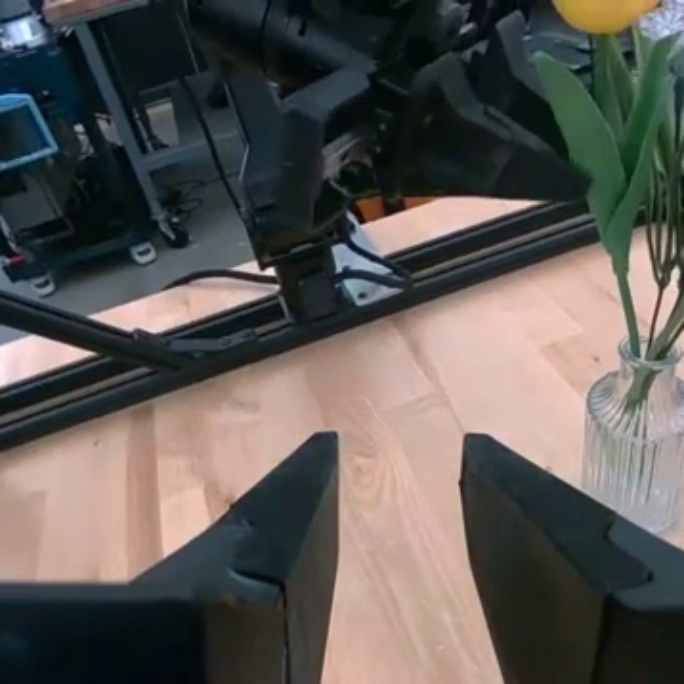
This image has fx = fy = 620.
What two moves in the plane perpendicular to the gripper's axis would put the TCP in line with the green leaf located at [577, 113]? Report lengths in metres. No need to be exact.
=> 0.08 metres to the right, 0.06 metres up
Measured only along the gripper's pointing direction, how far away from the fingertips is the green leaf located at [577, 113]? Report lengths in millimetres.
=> About 149 millimetres
